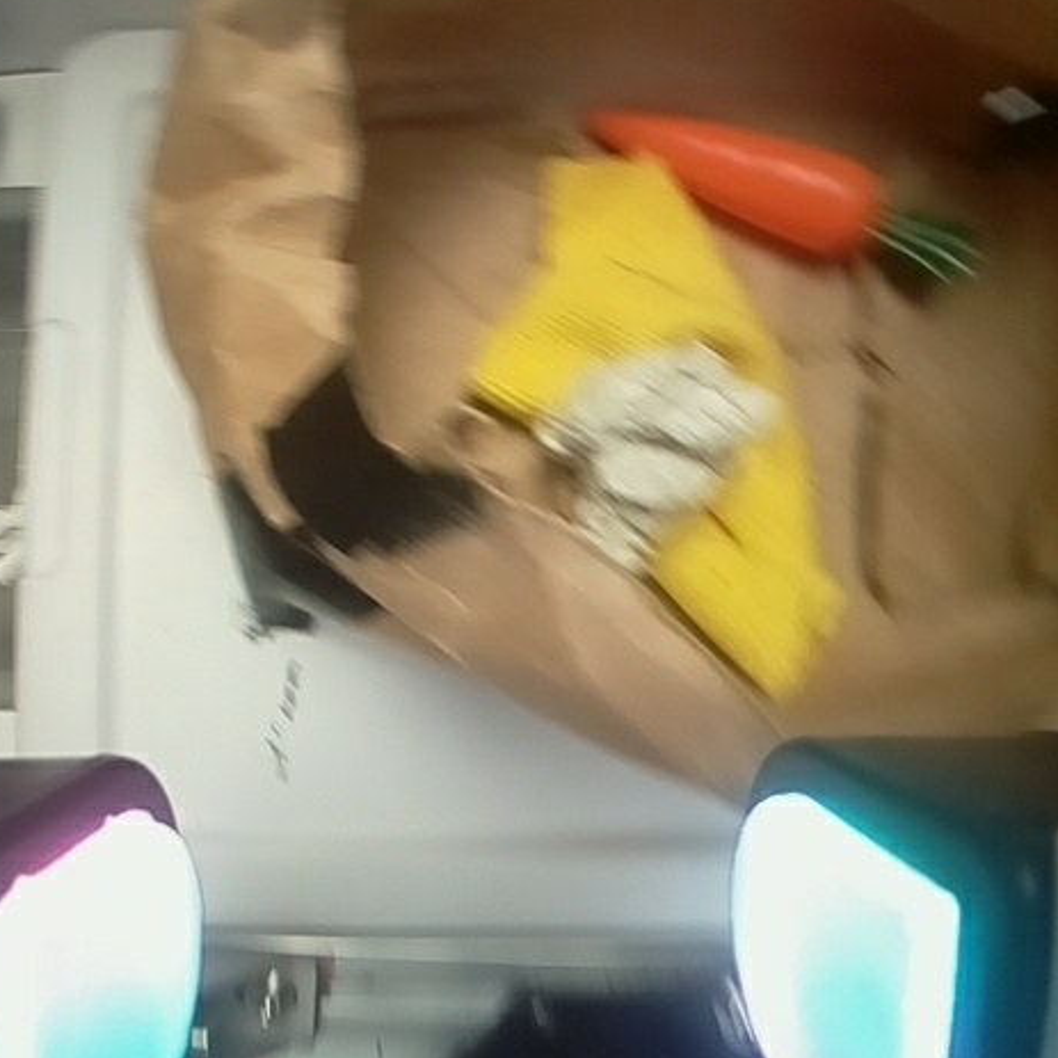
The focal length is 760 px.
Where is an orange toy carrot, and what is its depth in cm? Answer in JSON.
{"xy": [814, 199], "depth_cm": 23.6}
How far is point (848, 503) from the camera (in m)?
0.251
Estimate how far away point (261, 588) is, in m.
0.235
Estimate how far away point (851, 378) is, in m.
0.257
